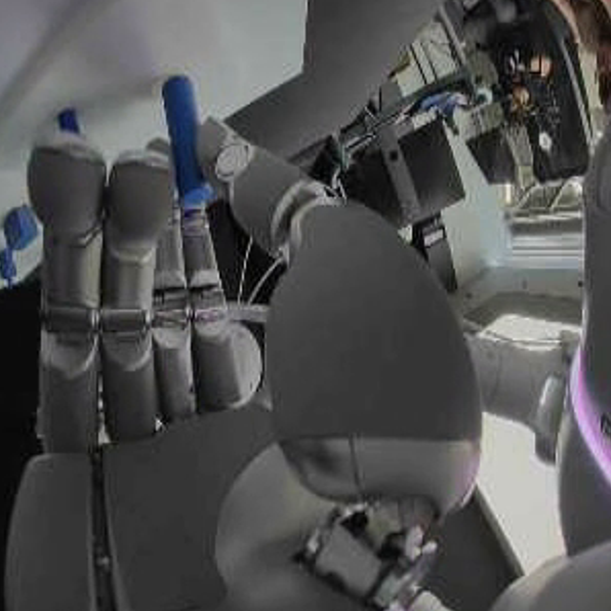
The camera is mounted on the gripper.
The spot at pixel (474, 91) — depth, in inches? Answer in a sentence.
Along the camera's viewing axis, the spot at pixel (474, 91) is 30.7 inches out.

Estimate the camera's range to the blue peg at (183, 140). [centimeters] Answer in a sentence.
Relative to the camera, the blue peg at (183, 140) sits at a depth of 10.3 centimeters.

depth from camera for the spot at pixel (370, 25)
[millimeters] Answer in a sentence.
Looking through the camera, the spot at pixel (370, 25) is about 174 millimeters away.

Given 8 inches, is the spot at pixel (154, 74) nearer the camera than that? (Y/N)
Y

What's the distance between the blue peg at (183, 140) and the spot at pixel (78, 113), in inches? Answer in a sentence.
The straight-line distance between the blue peg at (183, 140) and the spot at pixel (78, 113) is 2.0 inches.

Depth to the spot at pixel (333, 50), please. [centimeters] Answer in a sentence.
Looking through the camera, the spot at pixel (333, 50) is about 18.7 centimeters away.

